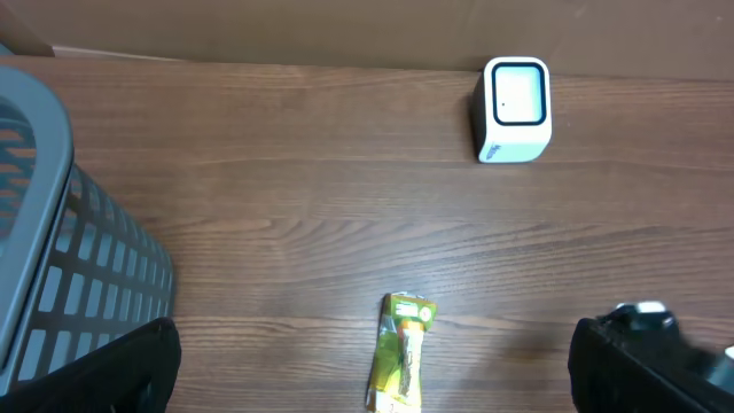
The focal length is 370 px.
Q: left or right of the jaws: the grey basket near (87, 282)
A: left
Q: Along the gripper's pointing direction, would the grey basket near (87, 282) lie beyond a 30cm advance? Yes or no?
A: no
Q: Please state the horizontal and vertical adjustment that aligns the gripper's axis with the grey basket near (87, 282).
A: 19.8cm left, 8.9cm down
